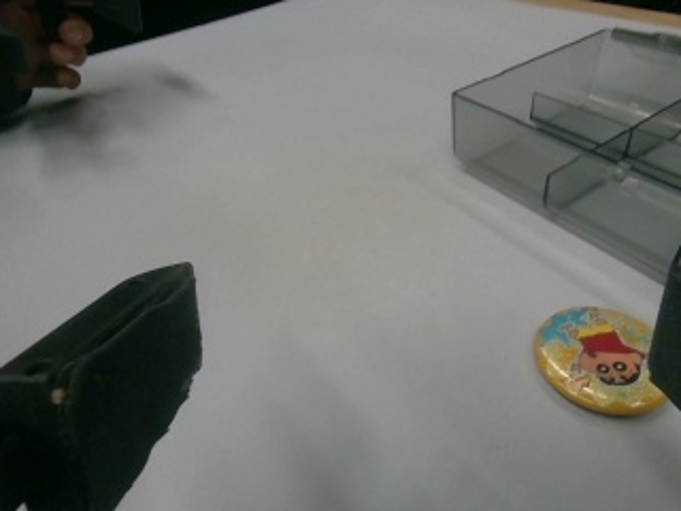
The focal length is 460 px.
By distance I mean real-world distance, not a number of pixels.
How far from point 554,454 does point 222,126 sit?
0.962 ft

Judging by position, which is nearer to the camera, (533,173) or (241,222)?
(533,173)

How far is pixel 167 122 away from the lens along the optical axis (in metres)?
0.356

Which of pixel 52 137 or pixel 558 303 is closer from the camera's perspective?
pixel 558 303

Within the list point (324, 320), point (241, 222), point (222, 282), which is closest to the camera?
point (324, 320)

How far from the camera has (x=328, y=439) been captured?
150 mm

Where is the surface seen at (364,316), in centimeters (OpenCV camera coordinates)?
(1.0, 2.4, 18.6)

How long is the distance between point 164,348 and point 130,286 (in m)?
0.012

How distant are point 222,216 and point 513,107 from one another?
0.170m

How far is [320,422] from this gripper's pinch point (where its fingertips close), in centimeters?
7.0

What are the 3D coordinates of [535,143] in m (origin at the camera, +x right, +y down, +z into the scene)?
(0.083, -0.047, 0.190)

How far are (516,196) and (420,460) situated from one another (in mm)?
137

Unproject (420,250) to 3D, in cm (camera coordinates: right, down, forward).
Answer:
(3.7, -0.2, 20.9)

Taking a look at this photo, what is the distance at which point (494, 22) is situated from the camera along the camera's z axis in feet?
1.397

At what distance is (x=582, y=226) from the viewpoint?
0.193 m

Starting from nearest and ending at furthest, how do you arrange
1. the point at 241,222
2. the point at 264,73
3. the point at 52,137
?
the point at 241,222, the point at 52,137, the point at 264,73

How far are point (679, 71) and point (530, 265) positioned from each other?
15.3cm

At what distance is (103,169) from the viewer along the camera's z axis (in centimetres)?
31.4

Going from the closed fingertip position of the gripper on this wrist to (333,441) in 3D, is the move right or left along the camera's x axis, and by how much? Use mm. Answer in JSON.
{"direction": "left", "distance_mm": 20}

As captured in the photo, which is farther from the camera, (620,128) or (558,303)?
(620,128)

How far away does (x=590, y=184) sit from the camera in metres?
0.176

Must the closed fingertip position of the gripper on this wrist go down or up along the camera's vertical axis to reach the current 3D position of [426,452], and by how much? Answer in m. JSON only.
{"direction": "down", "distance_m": 0.054}

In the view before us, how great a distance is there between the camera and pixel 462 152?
237 mm

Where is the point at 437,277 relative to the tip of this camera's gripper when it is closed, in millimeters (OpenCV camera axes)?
(24, 3, 83)

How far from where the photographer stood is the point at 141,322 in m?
0.070

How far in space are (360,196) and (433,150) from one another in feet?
0.195

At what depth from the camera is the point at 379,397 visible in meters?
0.158
